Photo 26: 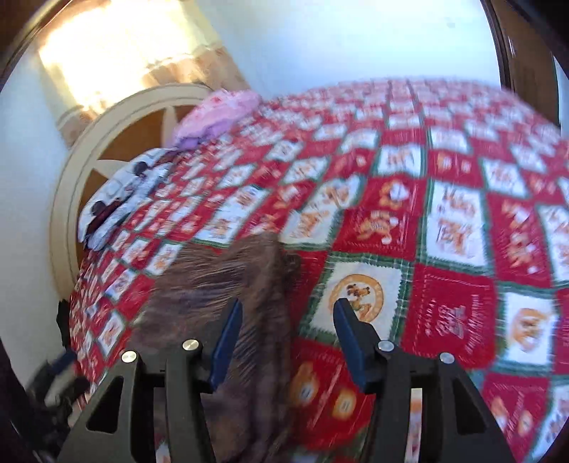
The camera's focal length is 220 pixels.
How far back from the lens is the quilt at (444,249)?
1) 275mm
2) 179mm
2

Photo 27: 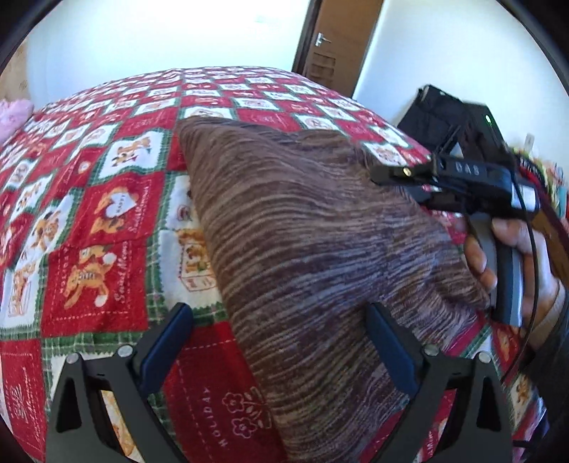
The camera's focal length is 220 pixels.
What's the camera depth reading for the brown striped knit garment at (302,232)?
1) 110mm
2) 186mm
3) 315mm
1

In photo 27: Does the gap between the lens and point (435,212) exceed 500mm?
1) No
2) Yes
1

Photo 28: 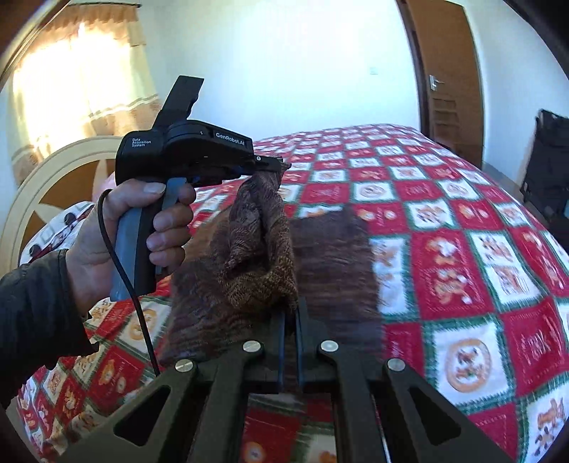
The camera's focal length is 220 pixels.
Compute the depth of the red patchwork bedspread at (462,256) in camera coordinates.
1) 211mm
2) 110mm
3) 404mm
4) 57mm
1

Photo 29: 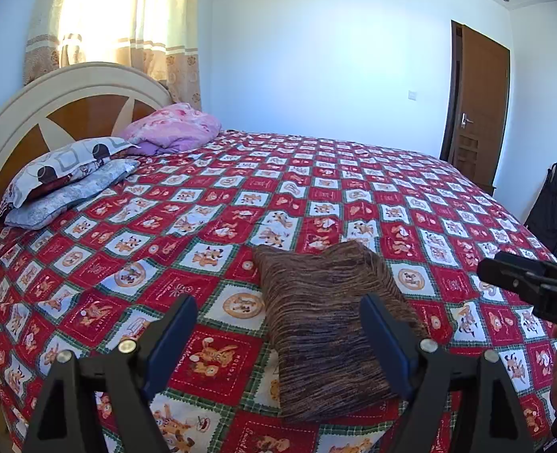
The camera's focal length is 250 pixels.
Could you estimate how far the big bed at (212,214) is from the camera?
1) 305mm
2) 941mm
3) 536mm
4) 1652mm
3

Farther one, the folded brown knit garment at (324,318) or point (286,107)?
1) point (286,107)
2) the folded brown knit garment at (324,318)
1

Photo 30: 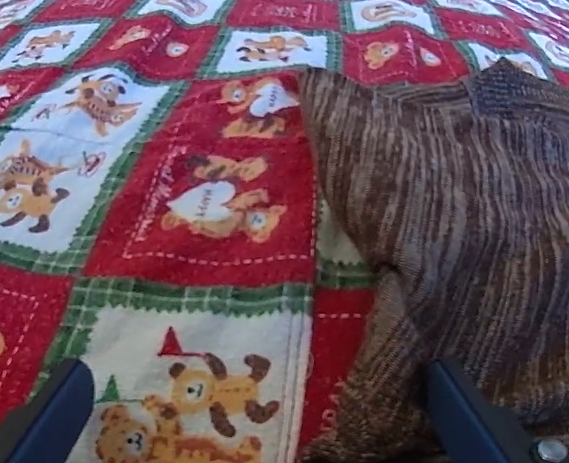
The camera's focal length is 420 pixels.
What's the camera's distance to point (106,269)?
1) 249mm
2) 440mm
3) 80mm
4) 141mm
4

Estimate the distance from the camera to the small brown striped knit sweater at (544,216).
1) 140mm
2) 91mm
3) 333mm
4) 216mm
1

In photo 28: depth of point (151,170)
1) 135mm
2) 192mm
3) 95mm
1

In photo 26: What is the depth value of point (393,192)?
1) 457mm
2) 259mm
2

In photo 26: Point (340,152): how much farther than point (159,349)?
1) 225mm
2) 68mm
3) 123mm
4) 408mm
1

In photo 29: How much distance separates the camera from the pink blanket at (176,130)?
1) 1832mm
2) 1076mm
2

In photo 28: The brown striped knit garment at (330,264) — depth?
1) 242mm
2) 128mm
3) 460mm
1

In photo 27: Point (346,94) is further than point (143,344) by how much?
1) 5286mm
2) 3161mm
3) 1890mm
3

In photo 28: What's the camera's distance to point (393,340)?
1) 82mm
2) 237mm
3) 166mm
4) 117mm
3

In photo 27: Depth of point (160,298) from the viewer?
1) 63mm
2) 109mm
2

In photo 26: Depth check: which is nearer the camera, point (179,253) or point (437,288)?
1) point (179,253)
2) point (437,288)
2

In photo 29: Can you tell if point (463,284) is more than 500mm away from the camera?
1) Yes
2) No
2

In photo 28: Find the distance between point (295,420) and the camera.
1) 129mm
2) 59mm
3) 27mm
1

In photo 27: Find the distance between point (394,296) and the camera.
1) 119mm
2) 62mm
1

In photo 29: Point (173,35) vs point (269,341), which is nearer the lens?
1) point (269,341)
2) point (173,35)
1

